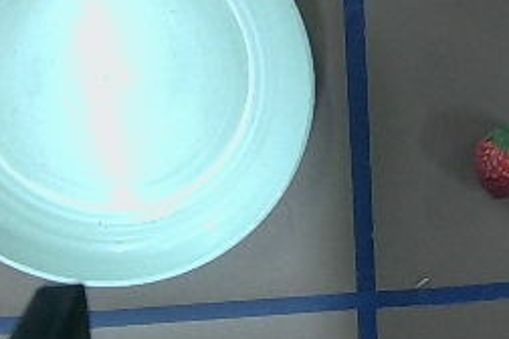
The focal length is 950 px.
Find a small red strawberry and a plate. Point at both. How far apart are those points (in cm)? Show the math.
Small red strawberry: at (505, 154), depth ≈ 44.8 cm
Plate: at (97, 79), depth ≈ 45.0 cm
Difference in the image plane ≈ 19.7 cm
Depth difference = 45.0 - 44.8 = 0.2 cm
Total distance = √(difference in the image plane² + depth difference²) = √(19.7² + 0.2²) = 19.7 cm
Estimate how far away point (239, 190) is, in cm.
45.7
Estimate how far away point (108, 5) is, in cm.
44.0
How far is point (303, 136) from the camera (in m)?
0.442
